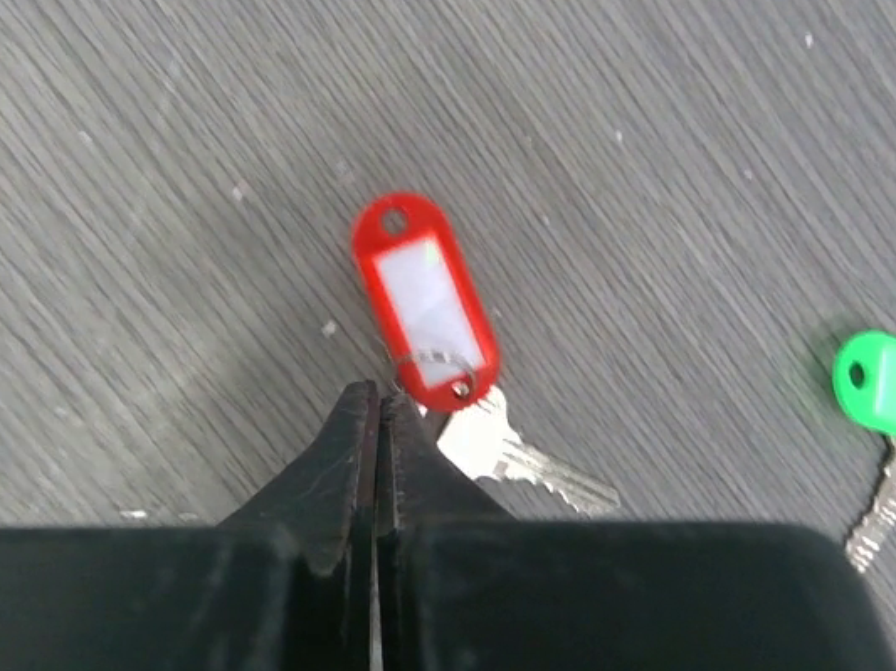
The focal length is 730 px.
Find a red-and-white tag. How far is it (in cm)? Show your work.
Location: (419, 286)
Endpoints: (386, 195), (464, 405)
Size in pixels = sqrt((464 - 386)^2 + (405 - 195)^2) = 224 px
Actual size ≈ 4.7 cm
Depth = focal length * actual size / size in pixels = 730 * 4.7 / 224 = 15.3 cm
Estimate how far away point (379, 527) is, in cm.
8.3
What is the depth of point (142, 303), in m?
0.151
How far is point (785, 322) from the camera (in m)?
0.170
